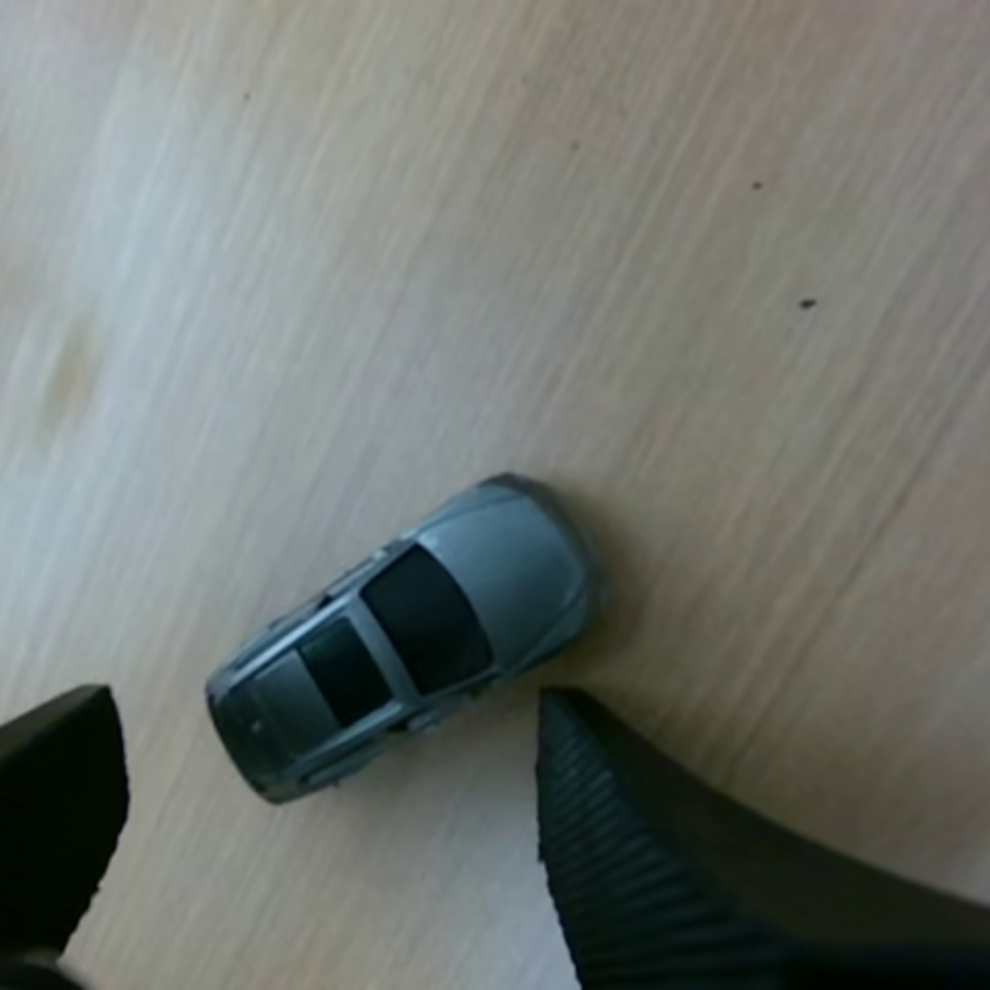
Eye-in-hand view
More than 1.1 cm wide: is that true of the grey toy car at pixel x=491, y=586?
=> yes
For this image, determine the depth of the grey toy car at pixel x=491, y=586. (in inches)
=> 4.0 in
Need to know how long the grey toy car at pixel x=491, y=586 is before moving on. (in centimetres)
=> 5.9 cm
